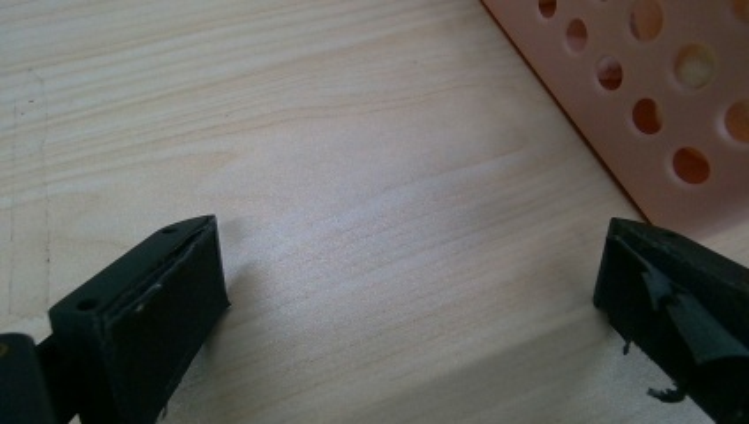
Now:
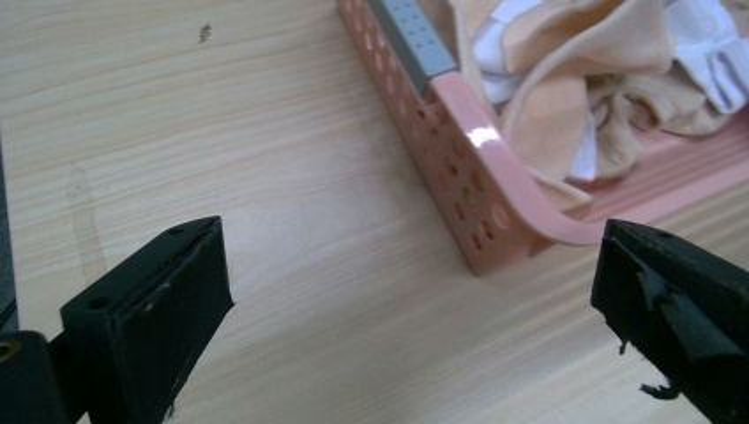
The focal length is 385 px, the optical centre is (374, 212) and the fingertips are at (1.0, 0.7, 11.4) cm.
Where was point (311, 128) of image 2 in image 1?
[372, 29]
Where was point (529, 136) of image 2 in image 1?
out of view
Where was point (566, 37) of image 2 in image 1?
out of view
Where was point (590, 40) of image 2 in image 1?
out of view
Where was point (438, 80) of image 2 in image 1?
out of view
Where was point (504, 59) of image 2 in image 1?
out of view
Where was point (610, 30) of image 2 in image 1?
out of view
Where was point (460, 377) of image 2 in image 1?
out of view
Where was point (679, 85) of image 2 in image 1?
out of view
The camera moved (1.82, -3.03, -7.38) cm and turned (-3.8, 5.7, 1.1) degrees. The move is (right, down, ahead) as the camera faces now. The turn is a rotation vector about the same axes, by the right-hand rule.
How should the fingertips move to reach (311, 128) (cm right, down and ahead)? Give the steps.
In image 1: (372, 29)
Lens distortion: small
With the camera's turn undone = (372, 29) rotated by (3.8, -5.7, -1.1) degrees = (329, -4)
Parallax in y = -4 - 128 = -132 px
Pixels from centre = -4 - 212 = -216 px
Depth = (focal length * move down - pixels from centre * move ahead) / parallax = (385 * (-3.03) - (-216) * (-7.38)) / (-132) = (-1166.55 - 1594.08) / (-132) = -2760.63 / (-132) = 20.9 cm
Right of the camera = (x - centre x) * depth / focal length = (311 - 374) * 20.9 / 385 = -3.4 cm
Down from the camera = (y - centre y) * depth / focal length = (128 - 212) * 20.9 / 385 = -4.6 cm
Offset = (right, down, depth) - fingertips = (-3.4, -4.6, 20.9) - (1.0, 0.7, 11.4) = (-4.4, -5.3, 9.5) cm
Between the fingers? no
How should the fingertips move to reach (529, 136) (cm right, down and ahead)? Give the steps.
In image 1: out of view, so can't triangulate
Estimated depth: about 17.6 cm
Right of the camera = (x - centre x) * depth / focal length = (529 - 374) * 17.6 / 385 = 7.1 cm
Down from the camera = (y - centre y) * depth / focal length = (136 - 212) * 17.6 / 385 = -3.5 cm
Offset = (right, down, depth) - fingertips = (7.1, -3.5, 17.6) - (1.0, 0.7, 11.4) = (6.1, -4.2, 6.2) cm
Between the fingers? no
